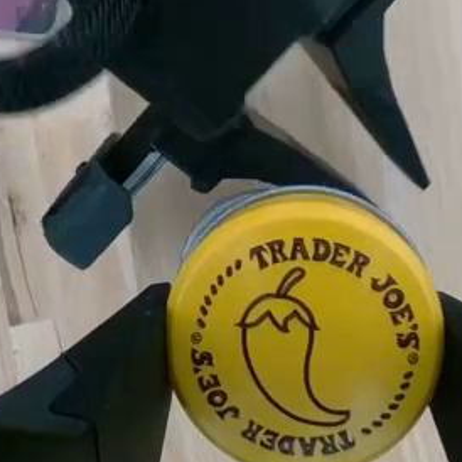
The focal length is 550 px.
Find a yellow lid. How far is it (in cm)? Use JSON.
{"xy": [306, 326], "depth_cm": 8.8}
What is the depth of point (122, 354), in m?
0.074
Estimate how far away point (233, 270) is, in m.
0.087
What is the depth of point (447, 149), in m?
0.259
